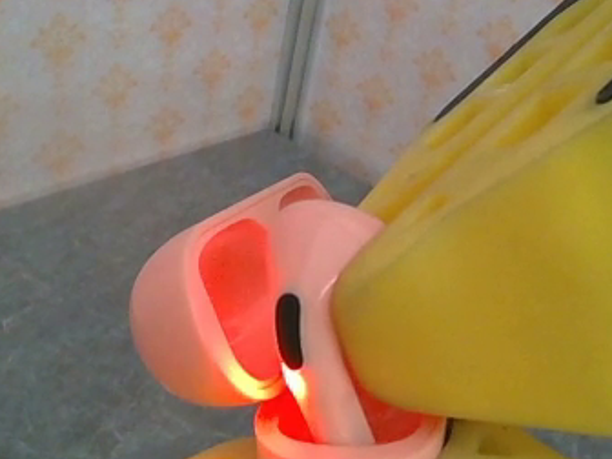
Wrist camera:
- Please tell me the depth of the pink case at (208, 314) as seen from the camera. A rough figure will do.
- Maybe 9 centimeters.
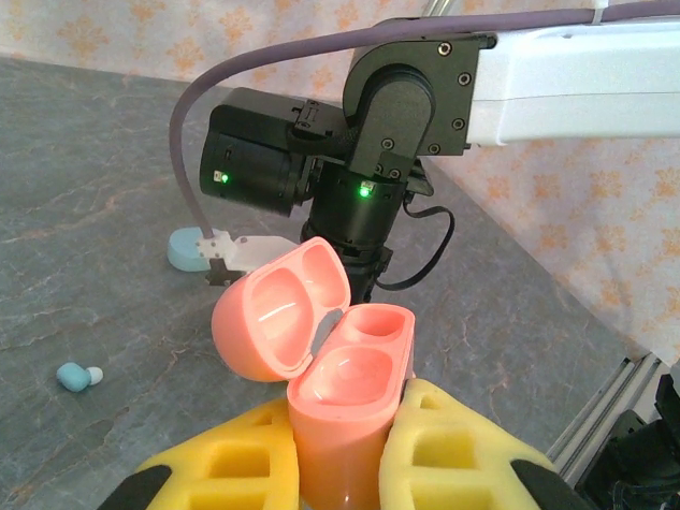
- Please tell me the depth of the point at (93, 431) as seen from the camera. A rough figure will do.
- Maybe 27 centimeters.
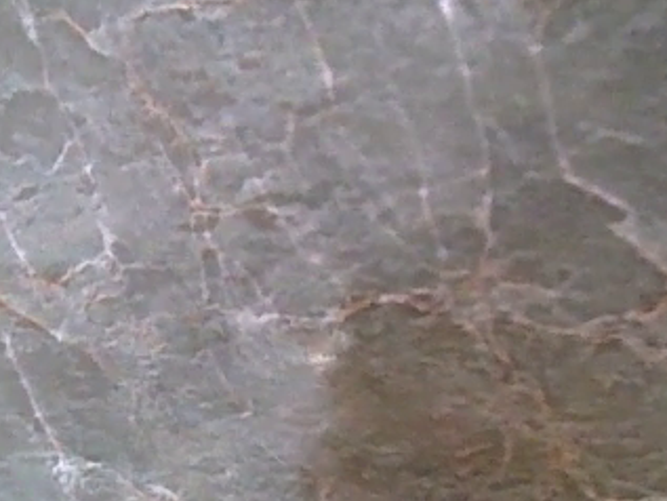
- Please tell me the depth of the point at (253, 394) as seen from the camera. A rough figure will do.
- Maybe 9 centimeters.
